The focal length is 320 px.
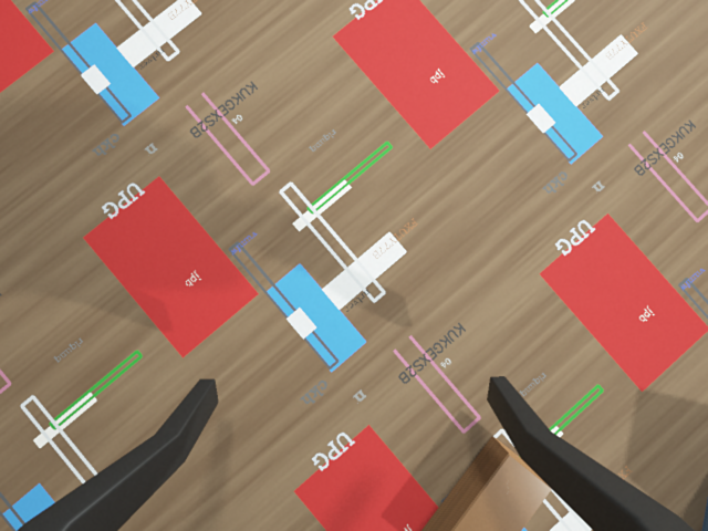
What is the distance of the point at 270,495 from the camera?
0.511 feet

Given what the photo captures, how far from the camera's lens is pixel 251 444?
0.514 feet

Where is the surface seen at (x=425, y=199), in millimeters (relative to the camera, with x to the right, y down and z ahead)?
(37, -34, 164)

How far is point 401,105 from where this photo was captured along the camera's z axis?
0.546 ft

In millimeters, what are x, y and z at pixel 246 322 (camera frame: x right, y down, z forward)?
(-54, 29, 159)

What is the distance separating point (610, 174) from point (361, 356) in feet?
0.53

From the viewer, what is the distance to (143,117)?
16.3 centimetres

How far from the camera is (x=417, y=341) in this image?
161mm

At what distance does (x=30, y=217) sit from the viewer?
0.524 feet

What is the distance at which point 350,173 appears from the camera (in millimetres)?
164

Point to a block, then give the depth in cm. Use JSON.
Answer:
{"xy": [491, 495], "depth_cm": 14.1}

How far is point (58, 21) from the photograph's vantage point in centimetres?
16.5

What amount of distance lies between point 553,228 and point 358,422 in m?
0.14

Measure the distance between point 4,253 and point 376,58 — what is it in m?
0.21

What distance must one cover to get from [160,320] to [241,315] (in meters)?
0.04
